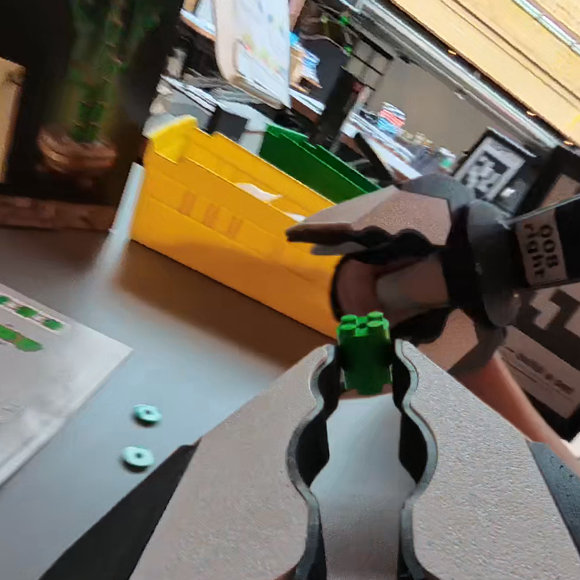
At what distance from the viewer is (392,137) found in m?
4.868

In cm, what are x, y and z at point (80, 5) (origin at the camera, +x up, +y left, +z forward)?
(18.4, 13.3, 41.8)

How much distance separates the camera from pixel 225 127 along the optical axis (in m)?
1.150

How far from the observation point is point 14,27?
0.395 meters

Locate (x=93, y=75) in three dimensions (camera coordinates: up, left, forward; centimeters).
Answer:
(15.1, 13.9, 45.0)

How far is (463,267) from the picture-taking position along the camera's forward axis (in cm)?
26.4

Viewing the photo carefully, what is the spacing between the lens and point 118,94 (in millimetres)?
474

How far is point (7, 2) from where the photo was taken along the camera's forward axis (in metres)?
0.386

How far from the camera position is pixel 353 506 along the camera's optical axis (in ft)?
1.090

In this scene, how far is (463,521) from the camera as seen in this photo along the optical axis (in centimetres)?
6.9

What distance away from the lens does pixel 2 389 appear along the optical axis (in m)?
0.296
